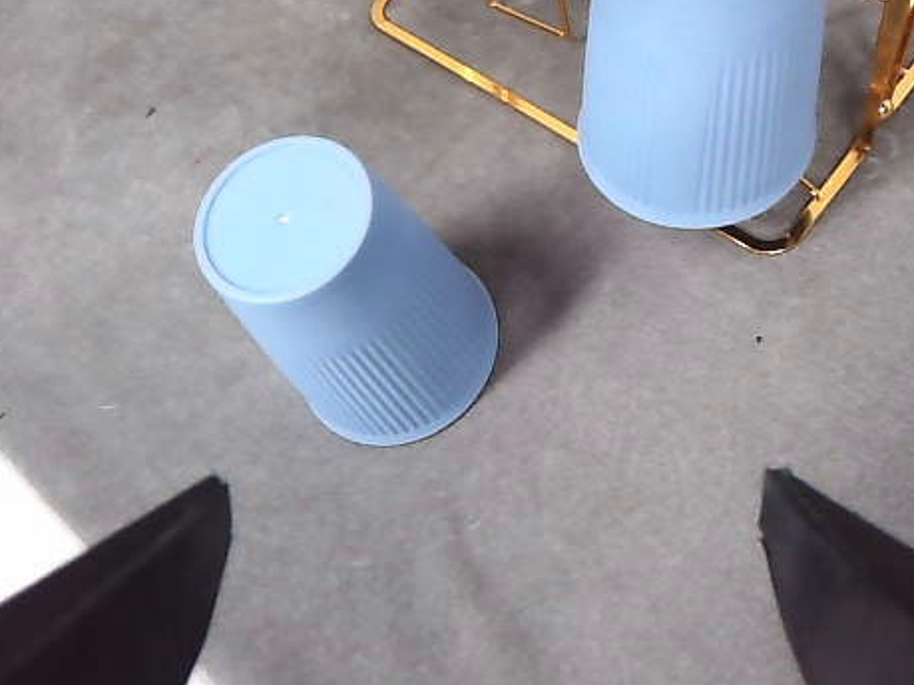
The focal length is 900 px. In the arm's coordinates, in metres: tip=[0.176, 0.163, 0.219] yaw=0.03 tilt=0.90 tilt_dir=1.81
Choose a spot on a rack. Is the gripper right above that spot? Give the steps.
Rack: at (476, 78)
Spot straight below the gripper: (650, 665)
Gap right in the image ≈ -0.056 m
Gap up in the image ≈ 0.242 m
Image right, in the arm's axes = (cos(yaw), sin(yaw)) = (cos(0.03), sin(0.03)) = (1.000, 0.030)
Image up, in the arm's axes = (-sin(yaw), cos(yaw)) = (-0.030, 1.000)
Move = gap right × image right + gap up × image up = -0.056 × (1.000, 0.030) + 0.242 × (-0.030, 1.000) = (-0.063, 0.240) m
New position = tip + move = (0.176, 0.163) + (-0.063, 0.240) = (0.113, 0.403) m
Distance to move = √((-0.063)² + 0.240²) = 0.248 m
Lined up (within 0.02 m)? 0.248 ≥ 0.02, so no
